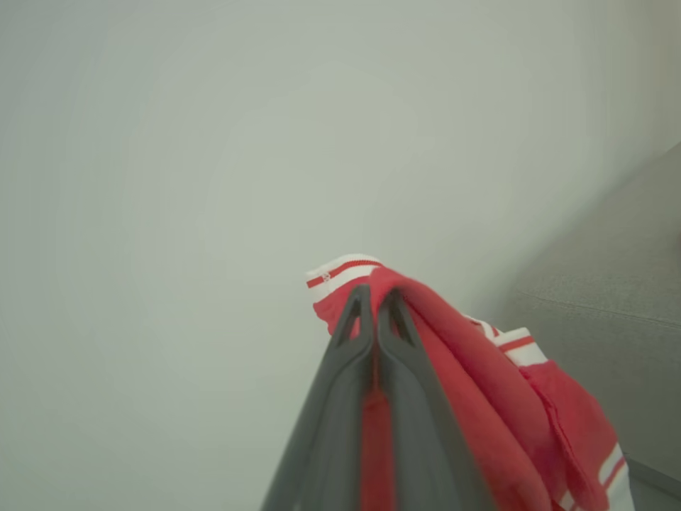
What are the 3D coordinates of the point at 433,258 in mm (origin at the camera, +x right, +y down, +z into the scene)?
(164, 6, 592)

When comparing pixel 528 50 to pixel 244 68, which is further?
pixel 528 50

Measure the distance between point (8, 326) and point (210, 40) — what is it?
13.77 inches

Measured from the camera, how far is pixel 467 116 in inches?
22.91

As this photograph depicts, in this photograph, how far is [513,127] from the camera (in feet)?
2.113

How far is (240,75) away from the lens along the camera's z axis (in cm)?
40.4

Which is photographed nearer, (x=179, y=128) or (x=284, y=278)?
(x=179, y=128)

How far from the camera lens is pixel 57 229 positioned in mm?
352

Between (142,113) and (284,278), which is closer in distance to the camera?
(142,113)

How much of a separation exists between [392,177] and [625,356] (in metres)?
0.388

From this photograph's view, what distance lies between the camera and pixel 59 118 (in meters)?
0.336

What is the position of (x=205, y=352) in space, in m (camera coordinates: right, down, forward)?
(-0.161, 0.116, 0.433)

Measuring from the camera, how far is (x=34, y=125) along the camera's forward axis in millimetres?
328

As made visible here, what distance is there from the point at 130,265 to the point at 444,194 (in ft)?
1.520

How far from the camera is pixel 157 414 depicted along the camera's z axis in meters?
0.416

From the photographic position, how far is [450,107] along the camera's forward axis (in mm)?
560

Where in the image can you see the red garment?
(494, 397)

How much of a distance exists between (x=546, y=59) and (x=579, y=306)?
550 mm
